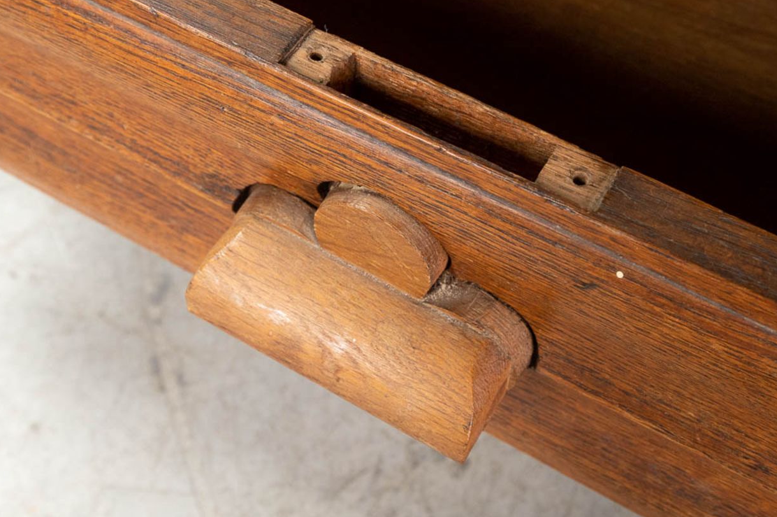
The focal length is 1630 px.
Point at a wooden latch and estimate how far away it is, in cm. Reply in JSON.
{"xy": [366, 311], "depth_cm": 45.7}
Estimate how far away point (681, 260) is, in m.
0.410
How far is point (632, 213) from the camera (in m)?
0.417
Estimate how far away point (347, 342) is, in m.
0.453
